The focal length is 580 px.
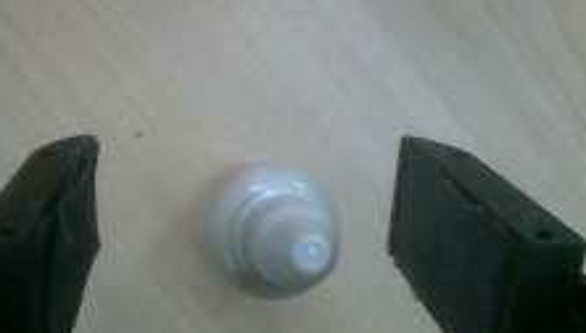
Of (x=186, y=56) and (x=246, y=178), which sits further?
(x=186, y=56)

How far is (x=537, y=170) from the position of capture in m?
0.20

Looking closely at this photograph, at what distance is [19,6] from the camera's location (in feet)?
0.54

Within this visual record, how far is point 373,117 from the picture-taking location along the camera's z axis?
189 mm

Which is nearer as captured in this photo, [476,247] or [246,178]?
[476,247]

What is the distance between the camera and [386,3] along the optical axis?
18.9 cm

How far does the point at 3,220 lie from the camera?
0.07 m

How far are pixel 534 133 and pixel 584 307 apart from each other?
13.4cm

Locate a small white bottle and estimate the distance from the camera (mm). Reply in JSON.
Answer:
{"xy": [273, 225], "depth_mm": 116}

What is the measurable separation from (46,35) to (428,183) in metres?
0.13

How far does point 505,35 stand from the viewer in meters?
0.20

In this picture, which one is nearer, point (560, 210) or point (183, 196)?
point (183, 196)

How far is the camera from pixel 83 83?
170 millimetres

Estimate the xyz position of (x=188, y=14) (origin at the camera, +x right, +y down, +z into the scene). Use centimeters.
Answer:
(-3.3, -4.8, 17.6)

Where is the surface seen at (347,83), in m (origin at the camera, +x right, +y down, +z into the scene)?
(0.016, -0.027, 0.187)

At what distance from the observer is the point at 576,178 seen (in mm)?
204

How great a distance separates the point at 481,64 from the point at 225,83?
8.3 centimetres

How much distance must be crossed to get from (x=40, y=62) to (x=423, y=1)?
0.405 feet
